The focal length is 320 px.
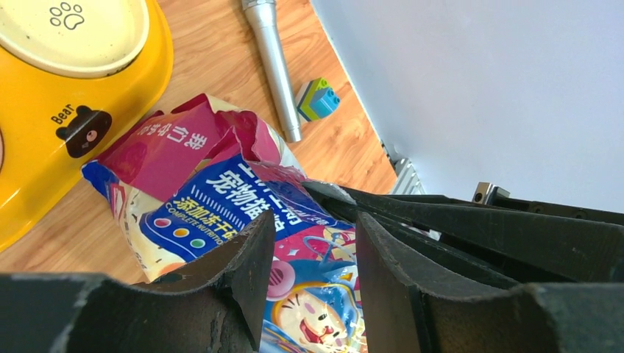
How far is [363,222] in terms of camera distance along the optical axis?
0.13 m

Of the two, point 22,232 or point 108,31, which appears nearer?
point 22,232

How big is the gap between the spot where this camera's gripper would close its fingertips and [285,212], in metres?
0.10

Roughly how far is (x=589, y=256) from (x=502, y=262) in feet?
0.10

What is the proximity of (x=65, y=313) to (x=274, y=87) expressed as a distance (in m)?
0.47

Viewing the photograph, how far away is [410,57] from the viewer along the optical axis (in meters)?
0.62

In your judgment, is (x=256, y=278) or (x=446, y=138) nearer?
(x=256, y=278)

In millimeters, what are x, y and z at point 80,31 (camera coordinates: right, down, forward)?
(-227, -141, 300)

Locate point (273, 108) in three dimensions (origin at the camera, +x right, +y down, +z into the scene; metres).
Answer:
(-0.070, -0.112, 0.501)

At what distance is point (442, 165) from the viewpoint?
753 mm

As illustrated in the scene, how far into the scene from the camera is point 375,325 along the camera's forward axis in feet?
0.32

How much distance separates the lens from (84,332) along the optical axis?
0.03 m

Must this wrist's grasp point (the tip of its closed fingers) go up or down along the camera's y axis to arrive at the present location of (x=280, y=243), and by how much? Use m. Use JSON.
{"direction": "down", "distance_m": 0.036}

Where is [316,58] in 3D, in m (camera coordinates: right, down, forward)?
(-0.004, -0.219, 0.573)

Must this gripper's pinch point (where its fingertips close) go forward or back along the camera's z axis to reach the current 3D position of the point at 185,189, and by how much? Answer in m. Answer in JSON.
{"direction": "forward", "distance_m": 0.061}

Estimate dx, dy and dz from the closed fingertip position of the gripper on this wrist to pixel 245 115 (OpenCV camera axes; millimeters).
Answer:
(-40, -54, 32)

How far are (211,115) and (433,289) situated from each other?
26.4 cm

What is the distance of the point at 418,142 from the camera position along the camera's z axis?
743mm

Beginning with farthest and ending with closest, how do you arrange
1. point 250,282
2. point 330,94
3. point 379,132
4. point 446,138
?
1. point 379,132
2. point 446,138
3. point 330,94
4. point 250,282

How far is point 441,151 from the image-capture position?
2.389ft

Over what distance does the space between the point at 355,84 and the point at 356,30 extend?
0.12 meters

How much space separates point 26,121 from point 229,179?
0.20 meters

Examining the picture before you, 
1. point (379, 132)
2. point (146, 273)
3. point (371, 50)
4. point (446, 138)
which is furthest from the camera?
point (379, 132)

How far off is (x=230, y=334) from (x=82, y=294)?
0.151 feet

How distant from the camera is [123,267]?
13.64 inches

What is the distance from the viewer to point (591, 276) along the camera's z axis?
10.5cm

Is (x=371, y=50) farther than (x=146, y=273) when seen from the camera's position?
Yes
